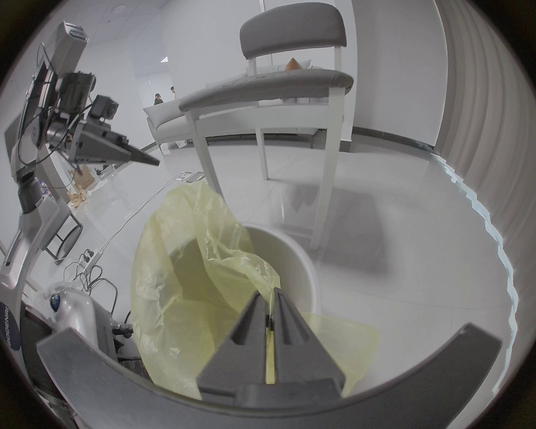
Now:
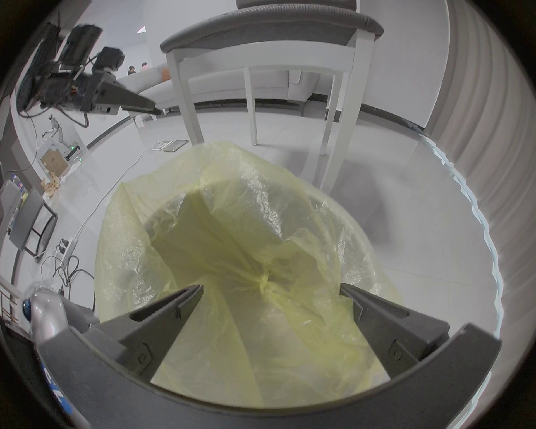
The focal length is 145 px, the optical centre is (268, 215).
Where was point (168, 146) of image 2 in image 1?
[190, 177]
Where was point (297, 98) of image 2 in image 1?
[306, 132]
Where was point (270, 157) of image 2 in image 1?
[279, 191]
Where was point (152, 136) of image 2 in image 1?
[176, 166]
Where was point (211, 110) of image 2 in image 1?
[229, 143]
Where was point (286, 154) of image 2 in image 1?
[293, 188]
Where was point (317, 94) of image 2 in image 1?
hidden
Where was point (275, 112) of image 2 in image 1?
[286, 146]
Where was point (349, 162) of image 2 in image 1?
[352, 193]
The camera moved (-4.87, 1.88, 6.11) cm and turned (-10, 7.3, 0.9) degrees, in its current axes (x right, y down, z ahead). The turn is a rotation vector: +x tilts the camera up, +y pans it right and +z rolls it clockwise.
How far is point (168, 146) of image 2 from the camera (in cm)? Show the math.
Match in image 1: (190, 177)
Lens distortion: too large to triangulate
Depth by eye: about 75.3 cm
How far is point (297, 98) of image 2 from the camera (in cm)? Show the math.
Match in image 1: (306, 132)
Lens distortion: too large to triangulate
Depth by eye: about 84.0 cm
